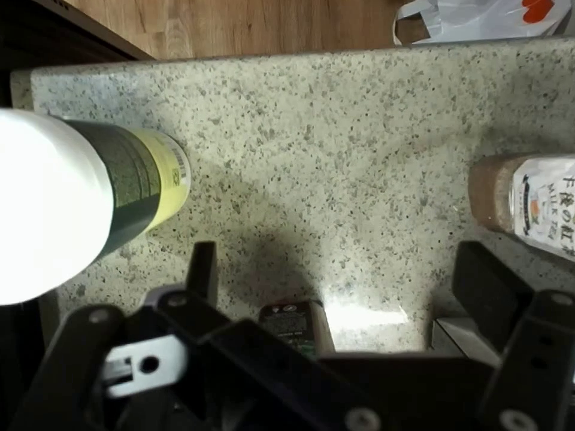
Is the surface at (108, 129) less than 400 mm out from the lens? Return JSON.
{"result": true}

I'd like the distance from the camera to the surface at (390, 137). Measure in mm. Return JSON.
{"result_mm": 379}

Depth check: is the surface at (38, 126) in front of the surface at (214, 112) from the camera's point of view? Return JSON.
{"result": true}

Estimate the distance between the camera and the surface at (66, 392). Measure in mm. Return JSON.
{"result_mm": 80}

